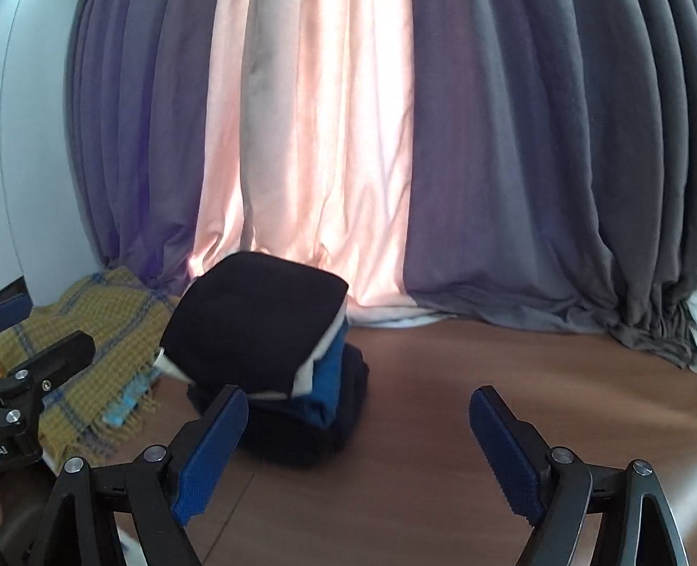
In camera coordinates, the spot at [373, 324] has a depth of 0.642 meters.
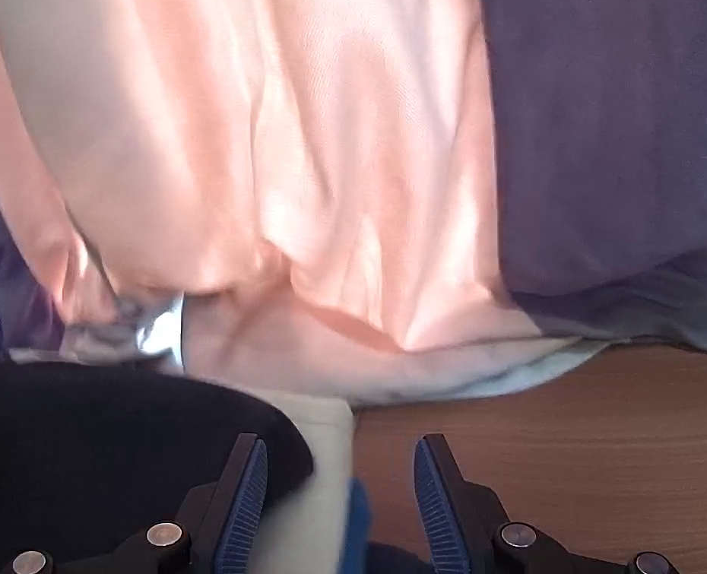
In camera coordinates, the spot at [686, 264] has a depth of 0.294 meters.
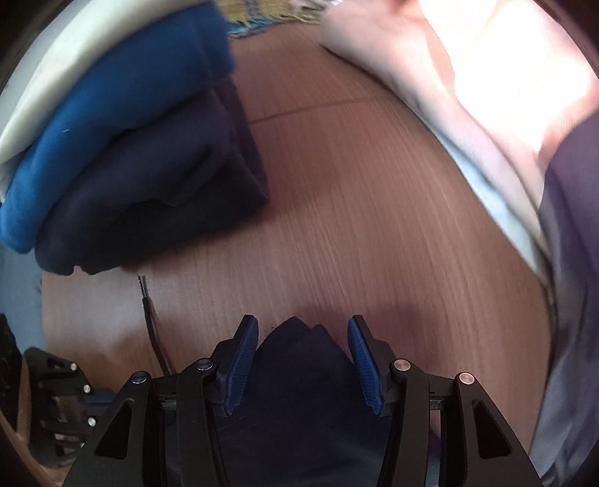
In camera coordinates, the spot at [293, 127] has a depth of 0.179 meters.
